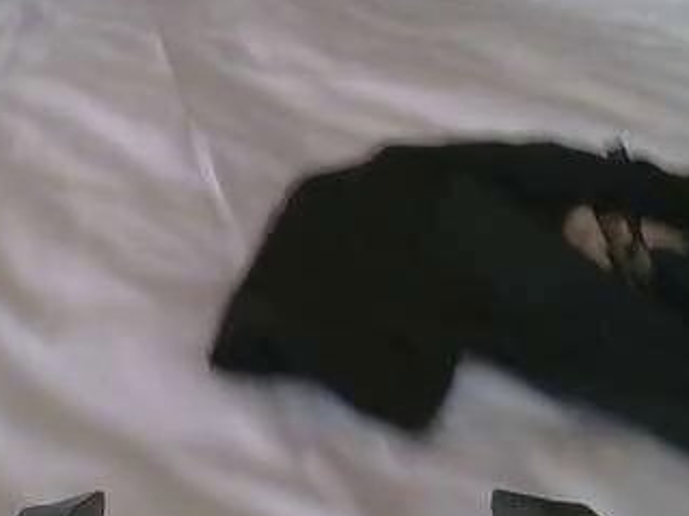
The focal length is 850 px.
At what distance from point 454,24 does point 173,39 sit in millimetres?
404

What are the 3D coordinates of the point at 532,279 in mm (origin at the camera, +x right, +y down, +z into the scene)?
(102, 13, 481)

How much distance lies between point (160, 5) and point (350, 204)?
76.4 cm

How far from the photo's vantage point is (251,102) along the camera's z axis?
2.568ft

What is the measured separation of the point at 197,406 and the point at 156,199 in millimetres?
231

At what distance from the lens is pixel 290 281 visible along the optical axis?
1.445 ft

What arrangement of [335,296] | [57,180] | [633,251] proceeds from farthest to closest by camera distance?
[57,180]
[633,251]
[335,296]

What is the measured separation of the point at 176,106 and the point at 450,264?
0.344m

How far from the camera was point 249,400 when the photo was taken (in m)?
0.375

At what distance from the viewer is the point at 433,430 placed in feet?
1.234

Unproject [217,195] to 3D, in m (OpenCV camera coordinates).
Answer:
(-0.087, -0.042, 0.577)

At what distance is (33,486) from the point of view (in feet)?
1.015

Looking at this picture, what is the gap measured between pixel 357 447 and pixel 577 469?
9.3 cm

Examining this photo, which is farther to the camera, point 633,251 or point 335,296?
point 633,251

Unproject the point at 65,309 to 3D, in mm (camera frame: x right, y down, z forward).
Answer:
(-144, 27, 426)

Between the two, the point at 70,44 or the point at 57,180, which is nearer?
the point at 57,180

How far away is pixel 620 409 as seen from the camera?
399mm

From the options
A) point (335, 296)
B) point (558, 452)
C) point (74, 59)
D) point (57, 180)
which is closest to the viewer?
point (558, 452)

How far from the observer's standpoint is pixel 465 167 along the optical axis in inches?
22.74

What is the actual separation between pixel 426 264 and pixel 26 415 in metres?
0.235

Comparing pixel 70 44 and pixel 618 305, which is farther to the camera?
pixel 70 44

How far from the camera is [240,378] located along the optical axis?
0.387 meters

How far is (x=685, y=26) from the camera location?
1197mm
